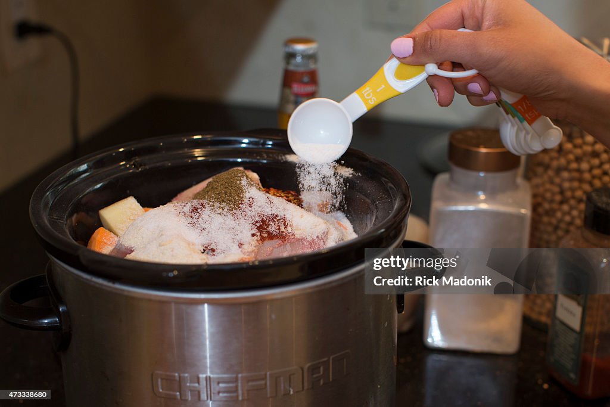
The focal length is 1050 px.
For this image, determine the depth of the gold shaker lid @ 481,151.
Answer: 773 millimetres
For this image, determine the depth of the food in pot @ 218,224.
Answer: 647 millimetres
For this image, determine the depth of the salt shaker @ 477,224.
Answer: 792 millimetres
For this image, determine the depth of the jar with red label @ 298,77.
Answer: 951 millimetres
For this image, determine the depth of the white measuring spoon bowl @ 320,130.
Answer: 686 millimetres
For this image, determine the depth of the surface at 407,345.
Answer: 816 millimetres
